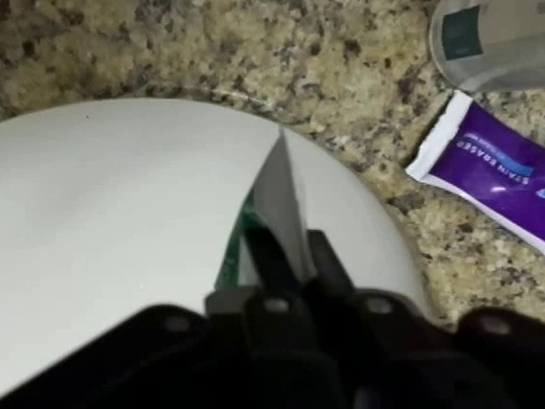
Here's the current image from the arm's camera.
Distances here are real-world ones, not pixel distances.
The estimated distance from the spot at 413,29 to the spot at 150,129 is 14 cm.
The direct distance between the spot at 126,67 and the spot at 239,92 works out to 6 cm.
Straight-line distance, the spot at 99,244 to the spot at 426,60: 19 cm.
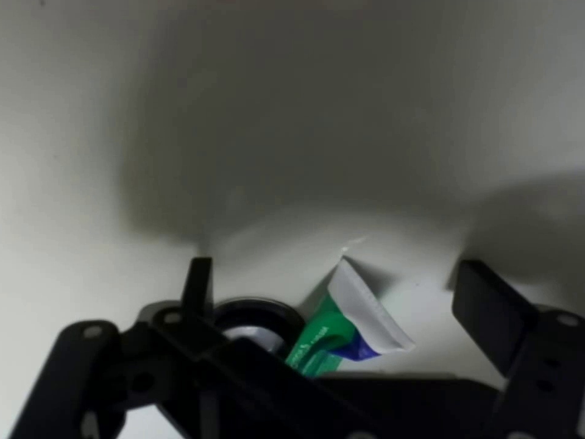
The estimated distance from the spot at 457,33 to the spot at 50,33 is 10 cm.
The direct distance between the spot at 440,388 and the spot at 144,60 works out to 11 cm.
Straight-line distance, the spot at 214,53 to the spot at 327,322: 10 cm.
